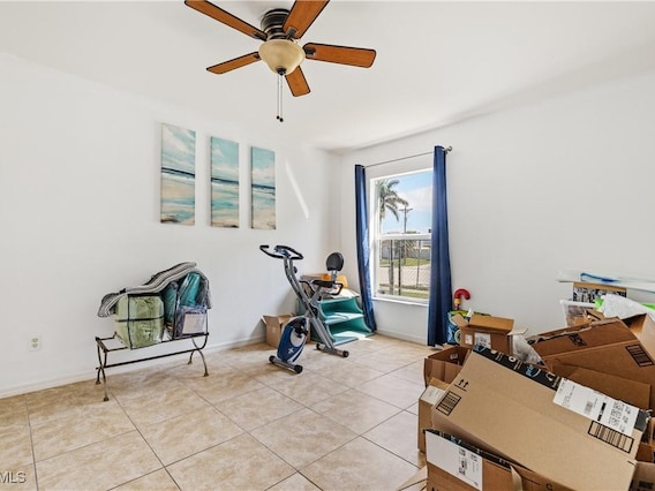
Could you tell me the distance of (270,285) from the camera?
13.6 feet

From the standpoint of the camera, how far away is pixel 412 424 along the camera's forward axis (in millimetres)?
2166

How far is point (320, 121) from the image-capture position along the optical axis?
12.4 feet

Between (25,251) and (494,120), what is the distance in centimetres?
447

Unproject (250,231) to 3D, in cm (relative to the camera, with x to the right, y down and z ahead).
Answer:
(-94, -17, 396)

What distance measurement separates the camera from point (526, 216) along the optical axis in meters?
3.32

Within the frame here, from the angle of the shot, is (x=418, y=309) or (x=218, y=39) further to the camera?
(x=418, y=309)

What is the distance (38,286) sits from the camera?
254 cm

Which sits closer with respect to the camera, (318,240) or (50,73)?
(50,73)

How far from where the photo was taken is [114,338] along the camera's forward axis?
9.15 ft

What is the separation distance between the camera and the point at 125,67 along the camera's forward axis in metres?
2.61

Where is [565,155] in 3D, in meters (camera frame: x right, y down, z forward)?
(2.17, -0.83, 3.09)

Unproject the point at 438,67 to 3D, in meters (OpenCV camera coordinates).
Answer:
(0.89, -1.43, 2.67)

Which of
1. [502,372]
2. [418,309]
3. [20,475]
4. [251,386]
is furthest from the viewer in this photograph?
[418,309]

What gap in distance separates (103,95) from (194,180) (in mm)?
1054

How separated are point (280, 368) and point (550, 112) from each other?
11.6ft

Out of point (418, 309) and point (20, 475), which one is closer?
point (20, 475)

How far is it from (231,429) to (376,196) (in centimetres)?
355

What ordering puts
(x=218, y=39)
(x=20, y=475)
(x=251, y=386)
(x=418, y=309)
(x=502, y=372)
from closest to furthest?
1. (x=502, y=372)
2. (x=20, y=475)
3. (x=218, y=39)
4. (x=251, y=386)
5. (x=418, y=309)

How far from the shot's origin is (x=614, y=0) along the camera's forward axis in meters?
1.99

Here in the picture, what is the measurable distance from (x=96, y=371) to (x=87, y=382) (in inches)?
4.1

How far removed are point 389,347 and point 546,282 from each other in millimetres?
1733

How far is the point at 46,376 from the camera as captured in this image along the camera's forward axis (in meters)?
2.55
